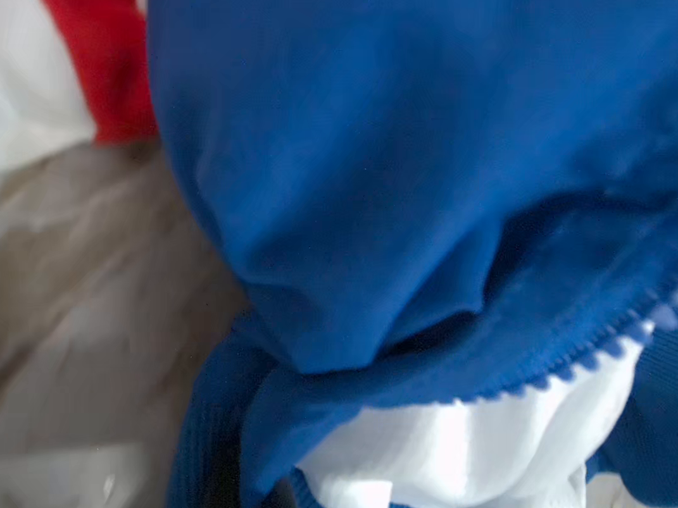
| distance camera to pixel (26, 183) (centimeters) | 7.1 |
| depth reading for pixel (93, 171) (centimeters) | 8.2 |
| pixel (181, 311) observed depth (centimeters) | 9.9 |
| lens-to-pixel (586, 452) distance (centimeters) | 12.2 |
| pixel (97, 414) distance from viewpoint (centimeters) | 8.2 |
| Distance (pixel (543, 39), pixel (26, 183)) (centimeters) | 8.6 |
